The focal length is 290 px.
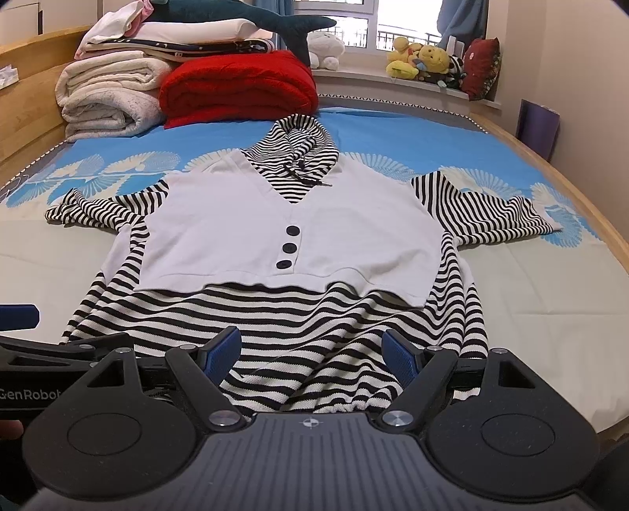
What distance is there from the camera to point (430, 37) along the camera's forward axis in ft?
5.096

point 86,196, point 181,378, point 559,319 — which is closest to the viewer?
point 181,378

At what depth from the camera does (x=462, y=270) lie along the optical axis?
351 millimetres

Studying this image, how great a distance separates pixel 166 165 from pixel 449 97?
4.316ft

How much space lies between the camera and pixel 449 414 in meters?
0.055

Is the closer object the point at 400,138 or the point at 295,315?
the point at 295,315

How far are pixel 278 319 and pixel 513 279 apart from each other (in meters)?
0.347

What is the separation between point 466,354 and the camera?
0.239 meters

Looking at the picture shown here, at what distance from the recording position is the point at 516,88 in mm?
1010

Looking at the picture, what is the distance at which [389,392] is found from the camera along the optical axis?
231 millimetres

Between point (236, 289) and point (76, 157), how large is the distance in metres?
0.967

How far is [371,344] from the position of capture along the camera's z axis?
27.9cm

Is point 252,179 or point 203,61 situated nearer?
point 252,179

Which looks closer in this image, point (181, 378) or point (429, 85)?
point (181, 378)

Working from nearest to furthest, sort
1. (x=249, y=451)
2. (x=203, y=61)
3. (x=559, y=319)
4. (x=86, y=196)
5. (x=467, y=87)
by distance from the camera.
1. (x=249, y=451)
2. (x=559, y=319)
3. (x=86, y=196)
4. (x=203, y=61)
5. (x=467, y=87)

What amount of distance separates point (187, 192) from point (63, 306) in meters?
0.308

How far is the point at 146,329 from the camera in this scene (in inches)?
10.67

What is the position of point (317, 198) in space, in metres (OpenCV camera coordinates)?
(0.007, -0.113, 0.510)

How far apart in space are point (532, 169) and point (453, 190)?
512mm

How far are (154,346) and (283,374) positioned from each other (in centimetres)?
13.9

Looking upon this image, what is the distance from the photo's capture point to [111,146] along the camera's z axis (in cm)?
79.7

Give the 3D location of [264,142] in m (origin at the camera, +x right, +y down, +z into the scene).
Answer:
(-0.133, -0.325, 0.736)

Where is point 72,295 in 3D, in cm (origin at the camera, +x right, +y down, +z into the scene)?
(-34.9, 4.6, 31.9)
